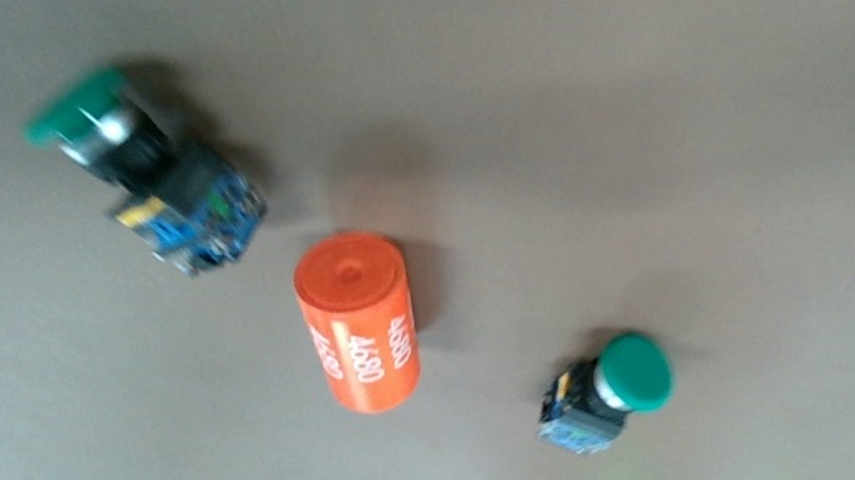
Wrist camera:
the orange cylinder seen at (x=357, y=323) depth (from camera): 25.7 cm
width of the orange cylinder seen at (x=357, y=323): 4.3 cm
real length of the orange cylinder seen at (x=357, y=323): 8.8 cm
